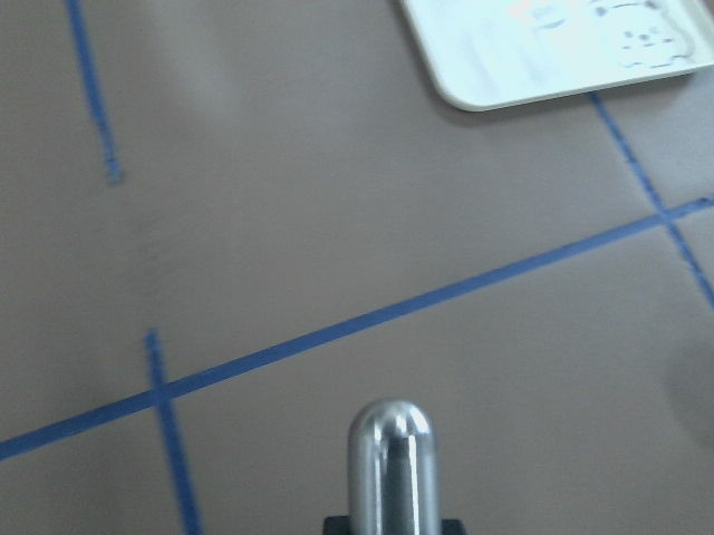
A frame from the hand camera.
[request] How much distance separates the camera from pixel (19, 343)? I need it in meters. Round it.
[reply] 0.31 m
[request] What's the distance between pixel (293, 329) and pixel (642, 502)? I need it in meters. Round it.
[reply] 0.26 m
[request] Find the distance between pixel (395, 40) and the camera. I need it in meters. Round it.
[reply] 0.45 m
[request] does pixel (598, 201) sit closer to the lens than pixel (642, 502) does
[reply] No
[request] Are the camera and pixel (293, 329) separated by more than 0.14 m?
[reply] Yes
